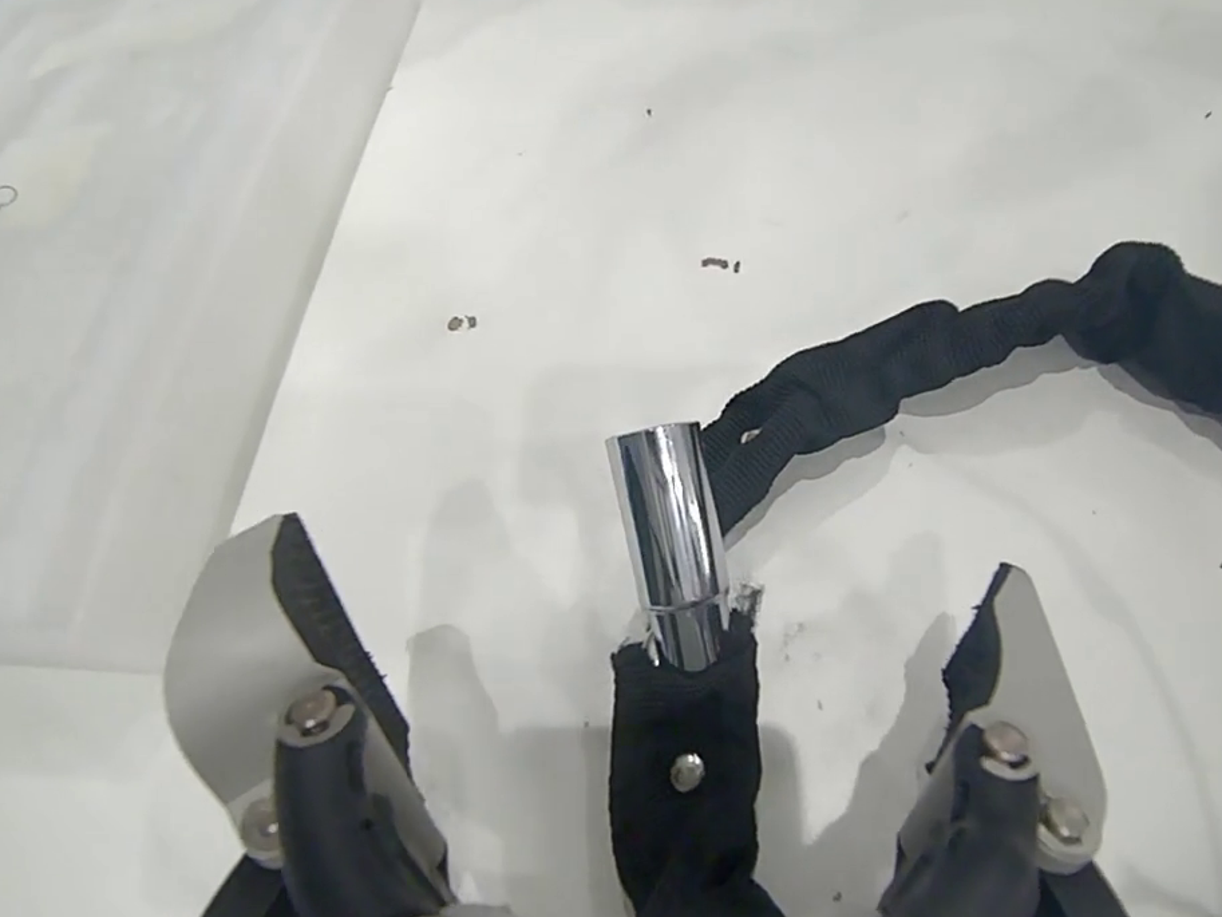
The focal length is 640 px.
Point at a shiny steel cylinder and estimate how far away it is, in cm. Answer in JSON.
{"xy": [673, 533], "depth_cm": 11.7}
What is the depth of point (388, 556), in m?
0.167
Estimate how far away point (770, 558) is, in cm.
15.3
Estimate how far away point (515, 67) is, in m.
0.243
